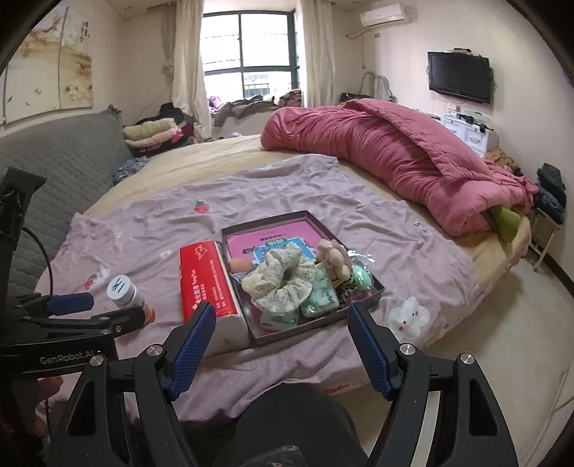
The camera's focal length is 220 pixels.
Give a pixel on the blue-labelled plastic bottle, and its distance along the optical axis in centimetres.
I don't see the blue-labelled plastic bottle anywhere in the frame.
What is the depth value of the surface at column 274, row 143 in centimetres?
121.2 cm.
